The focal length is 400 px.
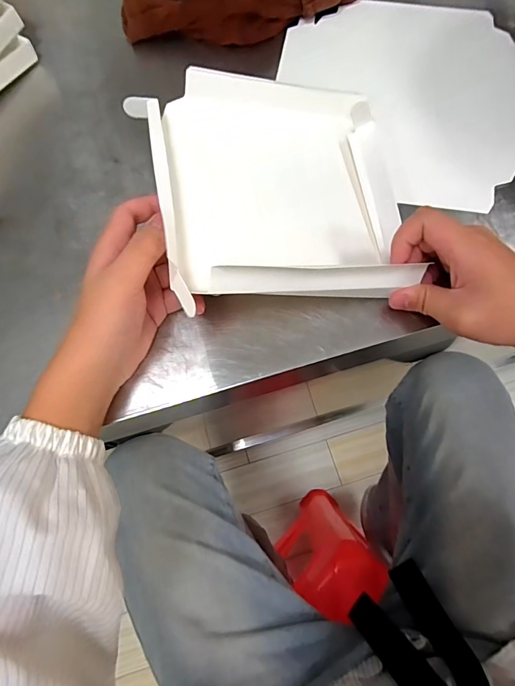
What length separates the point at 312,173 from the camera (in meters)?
0.36

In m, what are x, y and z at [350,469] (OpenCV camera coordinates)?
(0.250, 0.338, 1.073)

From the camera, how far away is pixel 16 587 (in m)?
0.22

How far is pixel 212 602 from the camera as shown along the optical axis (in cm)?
42.5

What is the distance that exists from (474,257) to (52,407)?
0.30m

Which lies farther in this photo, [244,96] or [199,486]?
[199,486]

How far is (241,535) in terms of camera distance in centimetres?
48.5

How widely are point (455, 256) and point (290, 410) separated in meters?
0.91

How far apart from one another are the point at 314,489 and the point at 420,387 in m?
0.63

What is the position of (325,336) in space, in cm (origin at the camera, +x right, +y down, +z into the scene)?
(5.7, -0.5, 33.2)

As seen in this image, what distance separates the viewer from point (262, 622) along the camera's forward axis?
0.44 metres

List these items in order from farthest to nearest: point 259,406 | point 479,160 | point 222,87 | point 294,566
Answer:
point 259,406, point 294,566, point 479,160, point 222,87

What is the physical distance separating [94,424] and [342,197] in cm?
28.0

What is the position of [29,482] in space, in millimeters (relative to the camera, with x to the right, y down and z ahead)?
(-137, 84, 240)

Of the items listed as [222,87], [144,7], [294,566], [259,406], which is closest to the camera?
[222,87]

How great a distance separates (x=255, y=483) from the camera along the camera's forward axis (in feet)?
3.56

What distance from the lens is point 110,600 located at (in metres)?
0.26

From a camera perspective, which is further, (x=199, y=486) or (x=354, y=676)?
(x=199, y=486)

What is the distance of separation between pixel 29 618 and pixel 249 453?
0.88m

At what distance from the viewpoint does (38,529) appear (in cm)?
23.0

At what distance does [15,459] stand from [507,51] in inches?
23.17

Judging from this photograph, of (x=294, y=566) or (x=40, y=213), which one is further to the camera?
(x=294, y=566)

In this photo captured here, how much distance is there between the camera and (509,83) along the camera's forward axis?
40.9 centimetres
